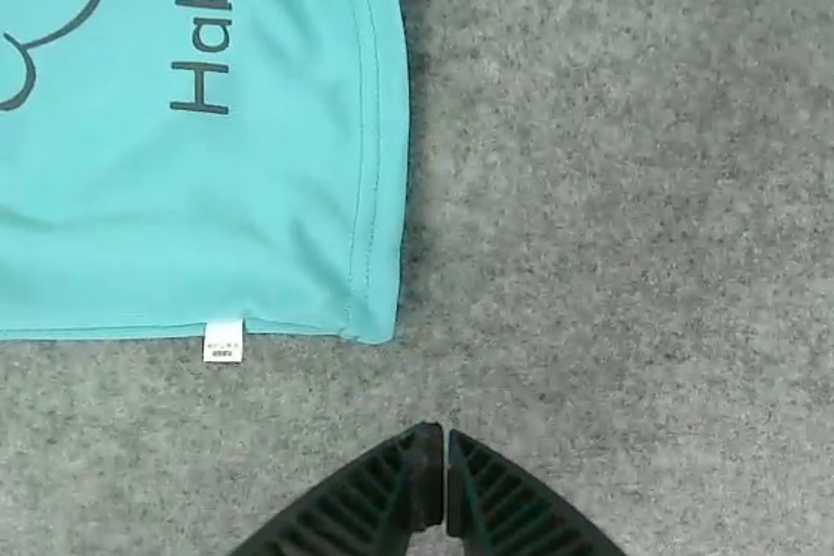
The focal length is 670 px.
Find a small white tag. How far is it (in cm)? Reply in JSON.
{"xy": [225, 341], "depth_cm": 25.2}
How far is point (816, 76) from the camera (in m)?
0.271
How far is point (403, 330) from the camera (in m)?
0.267
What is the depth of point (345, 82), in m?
0.243
